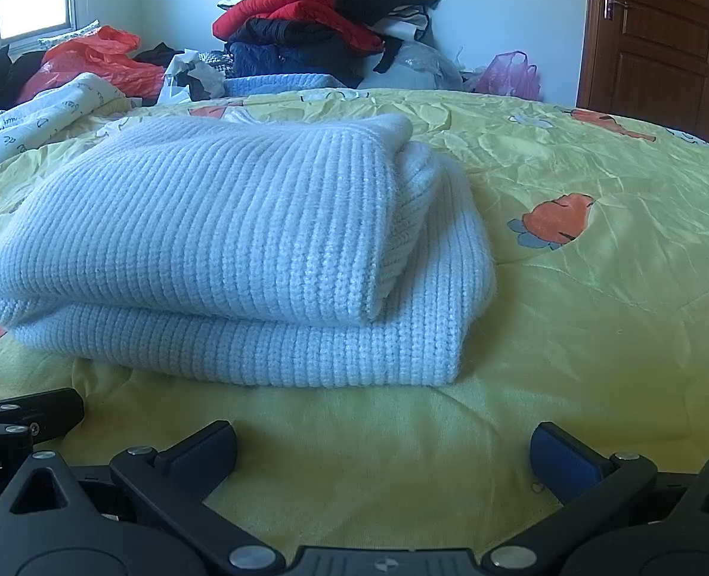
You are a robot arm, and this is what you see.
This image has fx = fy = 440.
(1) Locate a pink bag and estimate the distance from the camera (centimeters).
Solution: (510,74), 171.7 centimeters
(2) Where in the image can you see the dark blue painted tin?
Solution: The camera can't see the dark blue painted tin from here.
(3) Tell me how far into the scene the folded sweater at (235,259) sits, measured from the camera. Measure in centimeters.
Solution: 13.7 centimeters
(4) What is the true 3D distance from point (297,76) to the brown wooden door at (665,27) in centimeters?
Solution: 195.2 centimeters
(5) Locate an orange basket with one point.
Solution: I can't tell, because I don't see any orange basket.
